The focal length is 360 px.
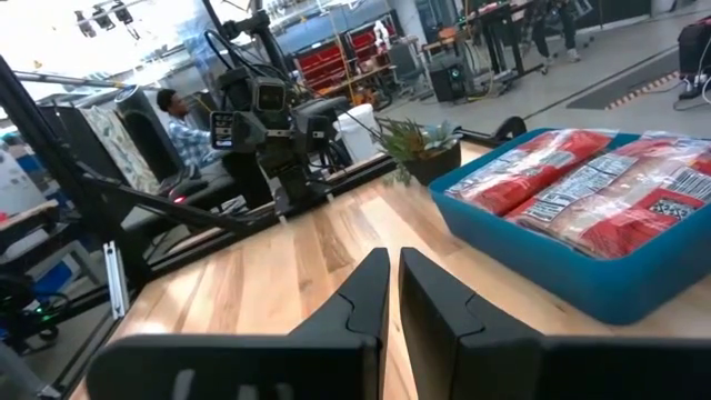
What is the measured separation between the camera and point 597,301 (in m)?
0.252

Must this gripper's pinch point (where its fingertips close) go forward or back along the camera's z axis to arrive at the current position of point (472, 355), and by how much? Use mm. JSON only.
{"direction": "back", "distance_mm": 55}

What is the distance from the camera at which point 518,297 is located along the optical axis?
31.0 centimetres

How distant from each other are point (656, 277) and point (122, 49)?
4.593 m

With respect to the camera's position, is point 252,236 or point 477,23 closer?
point 252,236

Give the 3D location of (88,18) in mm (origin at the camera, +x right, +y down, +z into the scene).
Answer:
(-2648, -1804, 3488)

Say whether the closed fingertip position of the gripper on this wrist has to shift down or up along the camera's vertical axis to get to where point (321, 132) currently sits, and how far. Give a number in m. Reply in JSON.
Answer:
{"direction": "up", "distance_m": 0.138}

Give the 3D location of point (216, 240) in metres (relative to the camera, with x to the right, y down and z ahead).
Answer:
(-0.286, 0.077, 0.722)

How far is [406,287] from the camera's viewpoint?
91 mm

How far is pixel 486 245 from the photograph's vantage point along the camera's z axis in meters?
0.367

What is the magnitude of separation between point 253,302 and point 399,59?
4358mm

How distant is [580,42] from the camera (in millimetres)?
4132

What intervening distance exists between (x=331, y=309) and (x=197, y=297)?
1.847 feet

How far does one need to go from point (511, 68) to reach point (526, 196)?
4.450 meters

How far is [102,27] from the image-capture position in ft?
11.658

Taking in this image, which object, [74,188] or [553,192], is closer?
[553,192]

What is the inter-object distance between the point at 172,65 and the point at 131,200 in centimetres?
379.6

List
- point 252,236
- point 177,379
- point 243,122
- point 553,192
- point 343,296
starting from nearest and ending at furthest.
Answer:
point 177,379
point 343,296
point 553,192
point 243,122
point 252,236

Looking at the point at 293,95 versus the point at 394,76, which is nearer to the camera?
the point at 293,95

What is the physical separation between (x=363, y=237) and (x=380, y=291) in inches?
17.62

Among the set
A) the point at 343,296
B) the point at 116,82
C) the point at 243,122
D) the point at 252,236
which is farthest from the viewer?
the point at 116,82

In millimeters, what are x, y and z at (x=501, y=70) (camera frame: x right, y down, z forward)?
(1684, -1546, 4199)

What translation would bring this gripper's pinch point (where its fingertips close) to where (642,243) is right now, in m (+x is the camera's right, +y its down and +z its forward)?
(0.187, 0.010, 0.138)

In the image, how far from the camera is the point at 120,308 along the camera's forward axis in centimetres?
61.0

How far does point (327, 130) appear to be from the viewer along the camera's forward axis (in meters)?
0.621

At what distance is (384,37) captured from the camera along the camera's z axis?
168.01 inches

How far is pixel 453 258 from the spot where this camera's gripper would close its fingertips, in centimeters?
30.6
